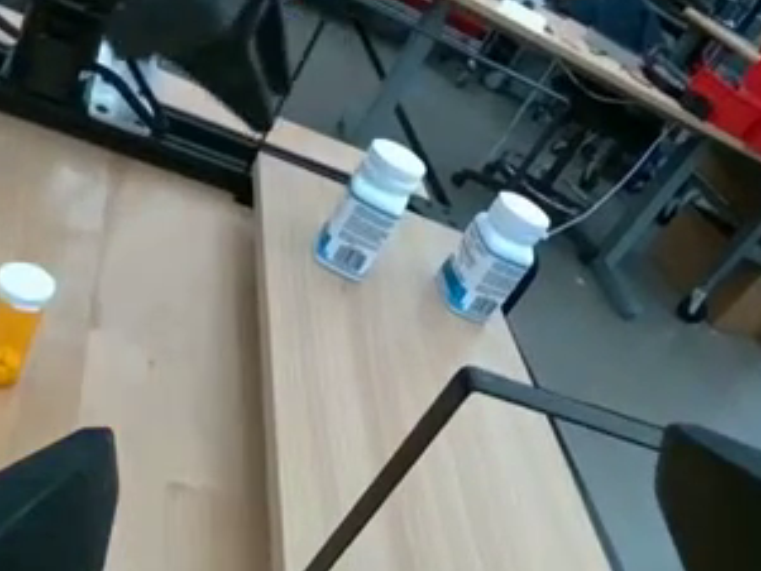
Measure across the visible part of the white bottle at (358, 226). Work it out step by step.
Physical size ≈ 9.2 cm
Endpoints: (333, 271), (405, 146)
Apparent size = √((405 − 333)² + (271 − 146)²) = 144 px
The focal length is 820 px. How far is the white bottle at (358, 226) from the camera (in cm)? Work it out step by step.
Distance from the camera = focal length × physical size ÷ apparent size = 820 × 9.2 ÷ 144 = 52.4 cm
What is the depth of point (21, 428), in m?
0.385
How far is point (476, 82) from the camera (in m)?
4.452
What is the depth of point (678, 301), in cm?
355.6
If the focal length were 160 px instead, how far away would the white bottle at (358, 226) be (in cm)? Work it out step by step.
Distance from the camera = focal length × physical size ÷ apparent size = 160 × 9.2 ÷ 144 = 10.2 cm
